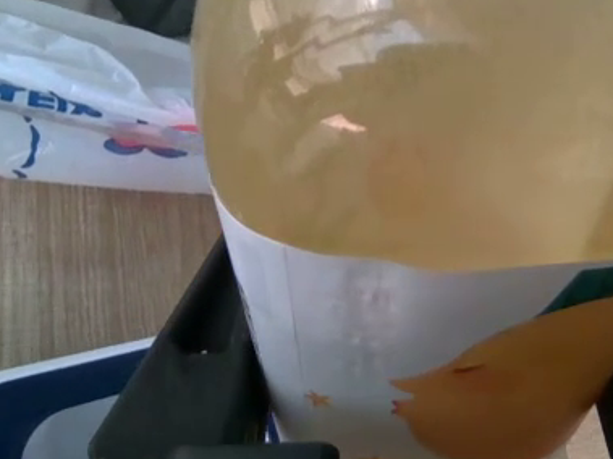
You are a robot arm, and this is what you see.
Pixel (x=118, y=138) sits 9 inches from the camera.
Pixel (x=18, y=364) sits 8 inches from the camera.
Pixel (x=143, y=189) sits 9 inches from the camera.
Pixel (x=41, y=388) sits 7 inches from the camera.
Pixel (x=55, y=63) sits 7 inches from the camera.
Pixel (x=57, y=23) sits 8 inches from the camera.
